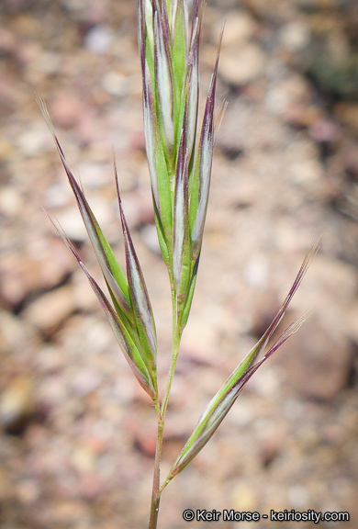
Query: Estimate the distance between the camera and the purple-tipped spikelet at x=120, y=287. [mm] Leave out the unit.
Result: 43
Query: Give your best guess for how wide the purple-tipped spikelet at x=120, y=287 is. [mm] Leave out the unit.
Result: 3
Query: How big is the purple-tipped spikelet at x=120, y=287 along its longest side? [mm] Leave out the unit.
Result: 19
